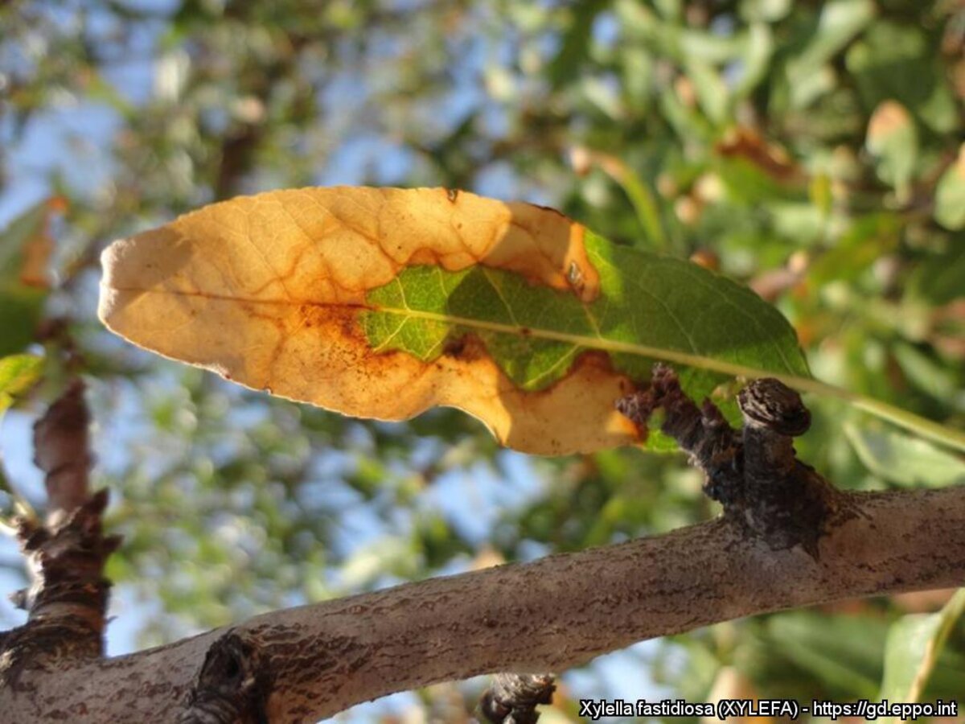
the spot at 774,335 distance from lens: 16.1 cm
distance camera to the leaf blade at pixel 437,269: 14.8 cm
the dark bark knot at pixel 748,458 range from camera: 13.3 cm
greater camera distance (the spot at 57,379, the spot at 696,442): The spot at 57,379
viewer distance to the spot at 569,261: 15.3 cm
